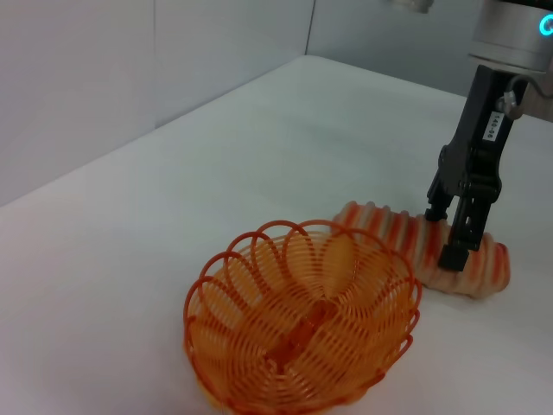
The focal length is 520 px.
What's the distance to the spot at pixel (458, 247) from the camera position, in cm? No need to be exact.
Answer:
Approximately 38cm.
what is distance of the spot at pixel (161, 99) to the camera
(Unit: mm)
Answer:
The camera is 574mm from the spot at pixel (161, 99).
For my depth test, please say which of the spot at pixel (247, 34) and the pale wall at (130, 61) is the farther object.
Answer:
It's the spot at pixel (247, 34).
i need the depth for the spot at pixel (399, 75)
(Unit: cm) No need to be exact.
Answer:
It's 83cm away.
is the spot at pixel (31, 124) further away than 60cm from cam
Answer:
No.
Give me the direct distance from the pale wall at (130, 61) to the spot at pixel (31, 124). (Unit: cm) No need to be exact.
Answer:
Around 12cm, point to point.
